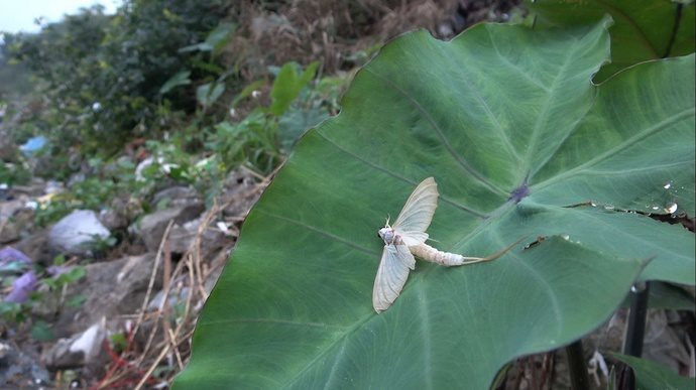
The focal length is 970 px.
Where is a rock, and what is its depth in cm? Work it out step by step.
Position in the image: (108, 291)
Edge pixels: (53, 329), (160, 262)
Span in pixels = sqrt((160 - 53)^2 + (329 - 262)^2) = 126 px
Physical span ≈ 28.0 cm
Depth = focal length * physical span / span in pixels = 970 * 28.0 / 126 = 215.6 cm
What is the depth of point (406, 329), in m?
0.835
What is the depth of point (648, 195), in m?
0.842
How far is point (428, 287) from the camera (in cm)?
85.5
